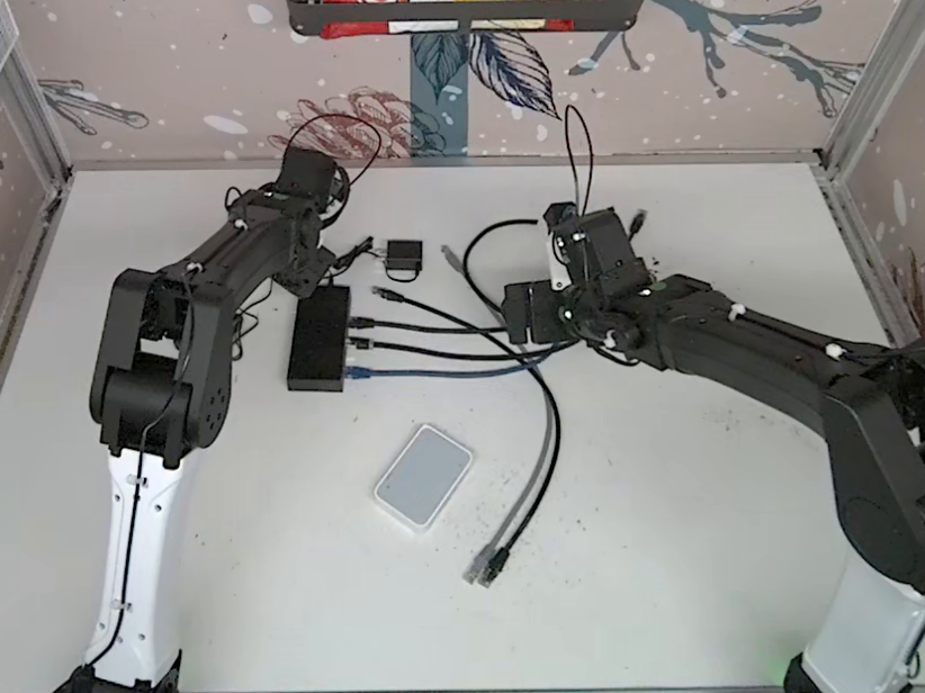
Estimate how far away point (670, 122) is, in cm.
123.1
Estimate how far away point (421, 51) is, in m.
1.163
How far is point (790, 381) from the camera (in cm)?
56.6
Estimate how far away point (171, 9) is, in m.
1.103
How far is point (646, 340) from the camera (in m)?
0.698
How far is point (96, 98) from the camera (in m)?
1.211
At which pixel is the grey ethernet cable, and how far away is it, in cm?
(474, 559), 85.6 cm
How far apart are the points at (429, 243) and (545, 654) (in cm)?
53.1
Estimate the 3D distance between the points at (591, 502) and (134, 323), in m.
0.544
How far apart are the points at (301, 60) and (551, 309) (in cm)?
53.4
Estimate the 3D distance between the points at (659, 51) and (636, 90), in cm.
7.4
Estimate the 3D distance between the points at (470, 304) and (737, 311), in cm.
47.3
